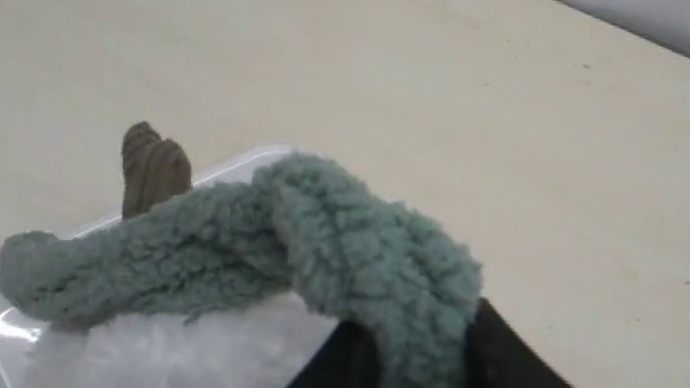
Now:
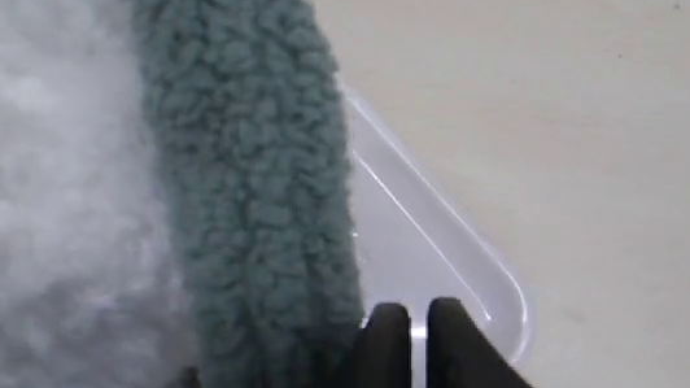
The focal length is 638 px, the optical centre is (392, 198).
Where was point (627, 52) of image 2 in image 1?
[644, 313]
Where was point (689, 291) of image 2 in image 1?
out of view
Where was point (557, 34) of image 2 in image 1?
[589, 287]
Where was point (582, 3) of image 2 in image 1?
[612, 263]
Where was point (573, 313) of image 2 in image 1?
out of view
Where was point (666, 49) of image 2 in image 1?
[676, 316]
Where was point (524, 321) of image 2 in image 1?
out of view
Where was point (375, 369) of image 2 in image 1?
on the gripper
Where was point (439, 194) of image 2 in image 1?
out of view
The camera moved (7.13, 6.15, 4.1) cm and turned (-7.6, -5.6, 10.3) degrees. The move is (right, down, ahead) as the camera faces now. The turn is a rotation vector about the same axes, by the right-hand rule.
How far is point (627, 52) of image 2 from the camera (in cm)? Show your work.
Same point in image 1: (644, 313)
Lens distortion: small
With the camera's turn undone = (644, 313) rotated by (7.6, 5.6, -10.3) degrees = (726, 177)
Shift in y = 177 - 52 = 125 px
Pixels from centre = 177 - 198 = -21 px
Depth = (focal length × move down - pixels from centre × move ahead) / shift = (638 × 6.15 - (-21) × 4.1) / 125 = (3923.7 - (-86.1)) / 125 = 4009.8 / 125 = 32.1 cm
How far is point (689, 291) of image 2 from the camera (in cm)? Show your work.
Same point in image 1: out of view, so can't triangulate
Depth ≈ 29.6 cm
